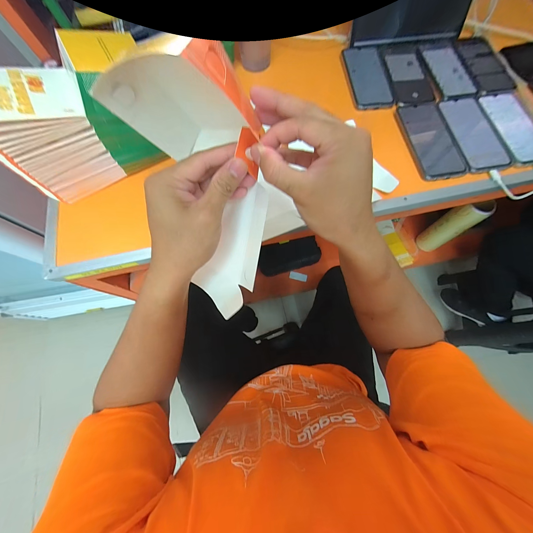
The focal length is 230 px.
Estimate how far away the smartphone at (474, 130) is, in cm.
41.6
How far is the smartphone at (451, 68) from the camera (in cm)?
47.2
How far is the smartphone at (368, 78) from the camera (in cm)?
47.0
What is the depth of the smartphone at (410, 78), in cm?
47.2
